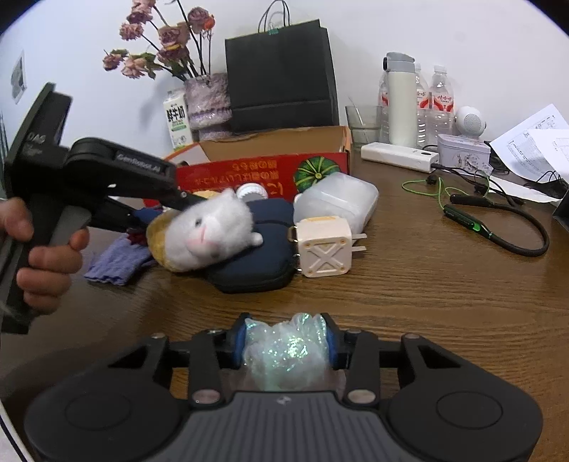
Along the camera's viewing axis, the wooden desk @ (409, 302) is 0.183 meters out.
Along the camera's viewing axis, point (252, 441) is 0.042 meters out.
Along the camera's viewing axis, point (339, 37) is 0.484 meters out.
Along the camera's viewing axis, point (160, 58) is 0.503 meters out.
